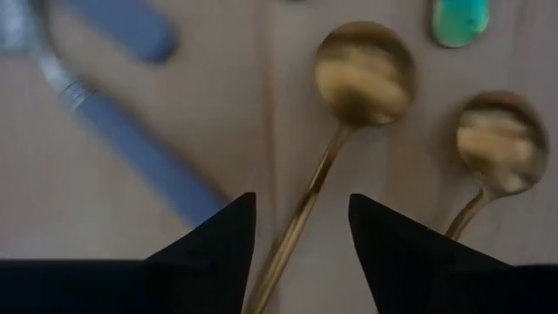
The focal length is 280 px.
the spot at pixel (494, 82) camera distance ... 0.118 meters
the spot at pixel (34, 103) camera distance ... 0.113 meters
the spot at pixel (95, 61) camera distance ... 0.111 meters
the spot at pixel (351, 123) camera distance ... 0.113 meters
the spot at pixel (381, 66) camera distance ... 0.108 meters
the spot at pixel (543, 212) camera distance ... 0.131 meters
